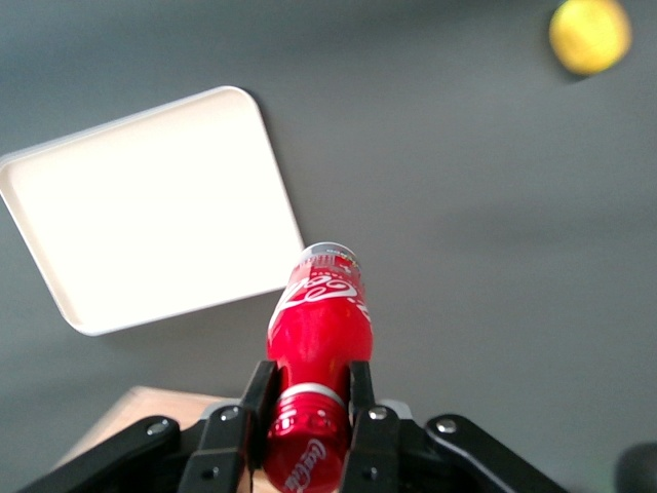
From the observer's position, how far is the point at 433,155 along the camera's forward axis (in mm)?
493

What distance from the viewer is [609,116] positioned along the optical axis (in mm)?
470

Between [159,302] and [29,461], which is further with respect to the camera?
[29,461]

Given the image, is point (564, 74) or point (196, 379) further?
point (196, 379)

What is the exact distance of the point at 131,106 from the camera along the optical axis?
0.493m

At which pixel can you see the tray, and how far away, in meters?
[145, 211], 0.529 meters

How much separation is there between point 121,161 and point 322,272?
44.2 centimetres

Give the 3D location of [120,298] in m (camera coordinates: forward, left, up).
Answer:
(0.569, 0.308, -0.074)

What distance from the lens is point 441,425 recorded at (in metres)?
0.102

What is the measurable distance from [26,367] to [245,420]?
2.276 feet

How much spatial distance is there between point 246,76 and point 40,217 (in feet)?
1.139

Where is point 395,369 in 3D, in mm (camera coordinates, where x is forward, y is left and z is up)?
(580, -92, -179)

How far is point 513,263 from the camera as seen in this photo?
0.526 meters

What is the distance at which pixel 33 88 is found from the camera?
493 millimetres

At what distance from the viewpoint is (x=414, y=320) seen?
557 millimetres

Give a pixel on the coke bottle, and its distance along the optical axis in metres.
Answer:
[320, 334], 0.149 metres

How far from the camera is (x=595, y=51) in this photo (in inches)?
16.87

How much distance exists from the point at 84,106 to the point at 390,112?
385 millimetres

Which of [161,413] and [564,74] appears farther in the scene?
[161,413]
